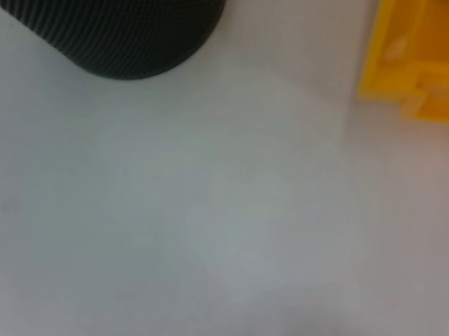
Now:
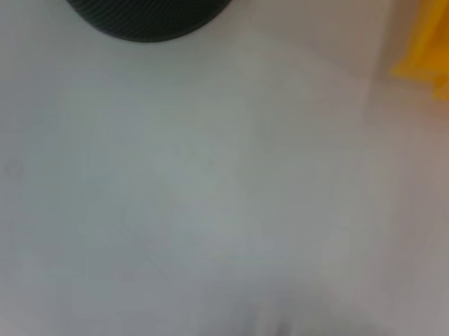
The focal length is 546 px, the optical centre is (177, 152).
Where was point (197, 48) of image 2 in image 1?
[183, 81]
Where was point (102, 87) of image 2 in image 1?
[97, 124]
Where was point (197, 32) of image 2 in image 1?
[182, 66]
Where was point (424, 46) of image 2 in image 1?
[374, 66]
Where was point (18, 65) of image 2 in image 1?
[20, 109]
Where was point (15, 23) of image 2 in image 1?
[16, 71]
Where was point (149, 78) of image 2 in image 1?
[140, 112]
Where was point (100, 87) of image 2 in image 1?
[96, 124]
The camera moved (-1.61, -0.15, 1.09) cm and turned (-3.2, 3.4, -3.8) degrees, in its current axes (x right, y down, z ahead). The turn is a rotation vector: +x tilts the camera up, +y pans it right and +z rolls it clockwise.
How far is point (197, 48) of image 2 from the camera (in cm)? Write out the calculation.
Same point in image 1: (183, 81)
Lens distortion: small
Corrected for the turn = (183, 81) rotated by (3.2, -3.4, 3.8) degrees = (156, 49)
Disparity in x = 156 - 197 = -41 px
Pixels from centre = 156 - 177 = -21 px
Depth = (focal length * move right - pixels from centre * move ahead) / disparity = (546 * (-1.61) - (-21) * 1.09) / (-41) = (-879.06 - (-22.89)) / (-41) = -856.17 / (-41) = 20.9 cm
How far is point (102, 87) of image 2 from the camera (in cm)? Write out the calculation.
Same point in image 1: (97, 124)
Lens distortion: small
Corrected for the turn = (97, 124) rotated by (3.2, -3.4, 3.8) degrees = (66, 86)
Disparity in x = 66 - 102 = -36 px
Pixels from centre = 66 - 177 = -111 px
Depth = (focal length * move right - pixels from centre * move ahead) / disparity = (546 * (-1.61) - (-111) * 1.09) / (-36) = (-879.06 - (-120.99)) / (-36) = -758.07 / (-36) = 21.1 cm
